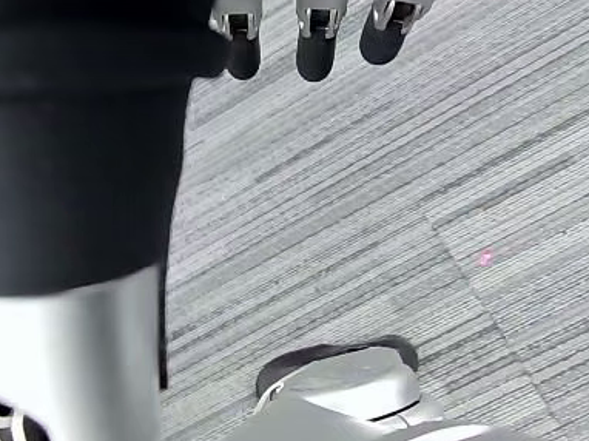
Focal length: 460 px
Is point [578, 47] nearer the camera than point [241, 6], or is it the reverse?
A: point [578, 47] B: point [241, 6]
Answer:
B
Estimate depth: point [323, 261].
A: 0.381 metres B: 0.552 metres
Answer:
B
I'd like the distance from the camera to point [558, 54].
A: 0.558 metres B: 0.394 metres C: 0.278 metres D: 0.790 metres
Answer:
A
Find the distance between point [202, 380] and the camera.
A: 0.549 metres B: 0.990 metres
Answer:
A
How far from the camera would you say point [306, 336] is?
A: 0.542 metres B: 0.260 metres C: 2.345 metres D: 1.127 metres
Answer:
A
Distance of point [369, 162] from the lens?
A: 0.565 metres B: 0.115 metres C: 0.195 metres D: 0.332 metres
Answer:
A
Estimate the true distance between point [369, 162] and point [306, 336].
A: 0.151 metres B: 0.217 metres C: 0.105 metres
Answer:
B
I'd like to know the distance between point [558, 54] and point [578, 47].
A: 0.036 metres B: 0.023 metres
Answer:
B
